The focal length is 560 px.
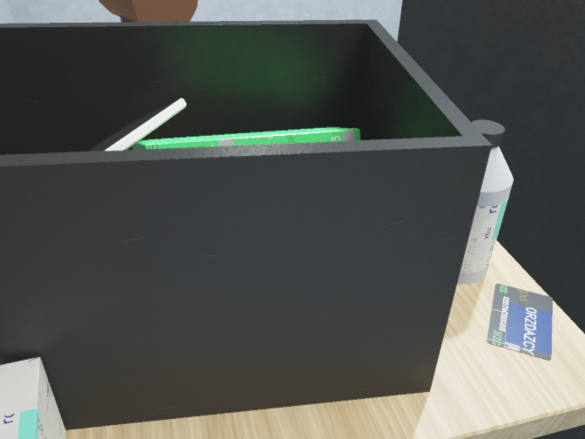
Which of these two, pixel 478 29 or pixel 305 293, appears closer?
pixel 305 293

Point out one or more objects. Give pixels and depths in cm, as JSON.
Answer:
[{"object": "card", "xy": [521, 321], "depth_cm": 51.1}]

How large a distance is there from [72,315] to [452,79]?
1032 millimetres

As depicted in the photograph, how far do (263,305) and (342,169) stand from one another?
0.11m

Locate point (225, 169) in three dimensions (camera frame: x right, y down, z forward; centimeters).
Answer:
(-3.6, -2.7, 30.6)

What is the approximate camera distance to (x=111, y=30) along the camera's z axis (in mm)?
493

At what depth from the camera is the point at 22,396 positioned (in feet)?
1.11

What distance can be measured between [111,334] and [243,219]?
4.80 inches

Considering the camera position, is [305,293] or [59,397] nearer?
[305,293]

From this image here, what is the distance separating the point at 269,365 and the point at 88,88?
1.009 ft

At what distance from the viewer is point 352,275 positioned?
14.29 inches

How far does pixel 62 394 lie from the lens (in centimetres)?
38.9

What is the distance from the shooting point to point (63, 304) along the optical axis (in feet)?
1.13

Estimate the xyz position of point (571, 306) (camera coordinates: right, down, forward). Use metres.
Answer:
(0.466, 0.145, 0.926)

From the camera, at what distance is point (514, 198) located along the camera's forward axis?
1038 millimetres

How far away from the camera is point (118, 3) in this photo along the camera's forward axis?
72.3 centimetres

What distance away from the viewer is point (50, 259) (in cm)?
32.4

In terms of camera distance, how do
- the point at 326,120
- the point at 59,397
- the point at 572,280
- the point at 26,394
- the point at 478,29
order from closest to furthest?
the point at 26,394, the point at 59,397, the point at 326,120, the point at 572,280, the point at 478,29
